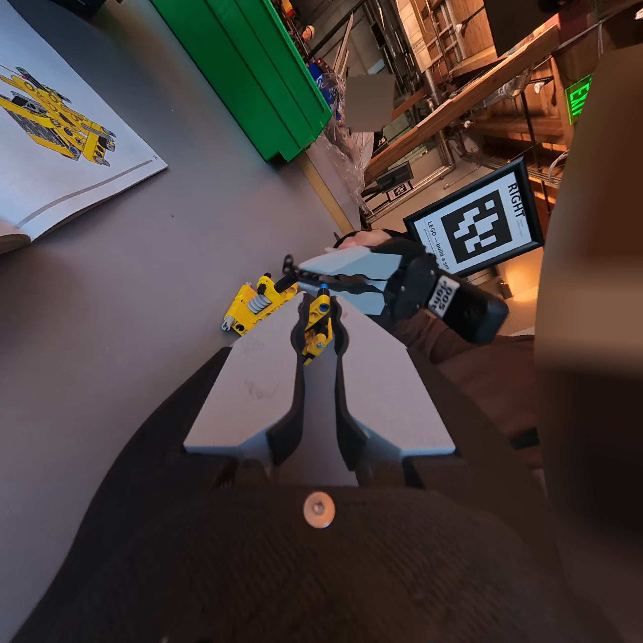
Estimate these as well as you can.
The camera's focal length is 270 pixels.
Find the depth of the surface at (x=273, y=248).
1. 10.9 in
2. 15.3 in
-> 1
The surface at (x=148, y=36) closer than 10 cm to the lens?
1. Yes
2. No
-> 2
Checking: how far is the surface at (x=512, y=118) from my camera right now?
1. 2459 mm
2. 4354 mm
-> 2
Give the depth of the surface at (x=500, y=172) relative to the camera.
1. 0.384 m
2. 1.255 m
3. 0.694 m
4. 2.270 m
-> 3
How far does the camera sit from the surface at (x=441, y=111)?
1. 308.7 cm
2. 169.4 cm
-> 1
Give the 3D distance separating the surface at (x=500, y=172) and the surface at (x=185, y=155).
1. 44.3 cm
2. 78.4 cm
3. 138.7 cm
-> 2
